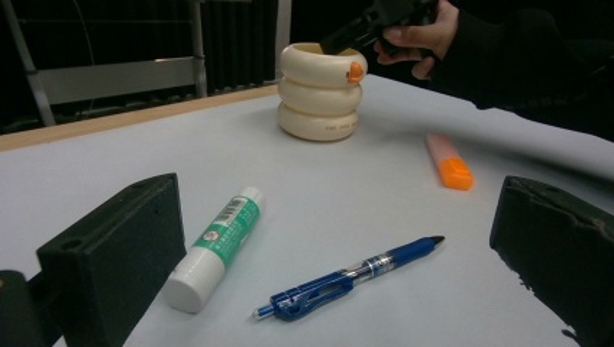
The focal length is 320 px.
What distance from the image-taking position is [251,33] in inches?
98.85

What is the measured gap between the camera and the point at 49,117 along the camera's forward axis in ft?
4.528

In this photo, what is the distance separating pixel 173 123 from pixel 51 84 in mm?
1419

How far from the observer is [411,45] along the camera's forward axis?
361 millimetres

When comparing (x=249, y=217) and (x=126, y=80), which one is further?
(x=126, y=80)

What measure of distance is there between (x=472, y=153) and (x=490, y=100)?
66 mm

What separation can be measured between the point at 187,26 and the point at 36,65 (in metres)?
0.846

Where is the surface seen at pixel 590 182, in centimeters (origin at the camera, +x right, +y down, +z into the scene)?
(31.5, 1.0, 34.7)

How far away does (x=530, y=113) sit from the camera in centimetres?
35.4

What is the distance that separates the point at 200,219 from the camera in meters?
0.242

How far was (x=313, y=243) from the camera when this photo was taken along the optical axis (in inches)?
8.99

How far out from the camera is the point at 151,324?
16.5 centimetres

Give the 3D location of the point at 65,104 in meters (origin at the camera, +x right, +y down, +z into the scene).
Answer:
(-1.214, -0.350, 1.570)

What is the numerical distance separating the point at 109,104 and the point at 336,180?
82.12 inches

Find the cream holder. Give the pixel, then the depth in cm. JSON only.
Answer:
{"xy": [319, 93], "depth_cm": 34.5}

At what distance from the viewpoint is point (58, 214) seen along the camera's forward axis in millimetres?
231

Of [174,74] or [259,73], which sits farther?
[259,73]

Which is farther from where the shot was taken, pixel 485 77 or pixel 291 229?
pixel 485 77
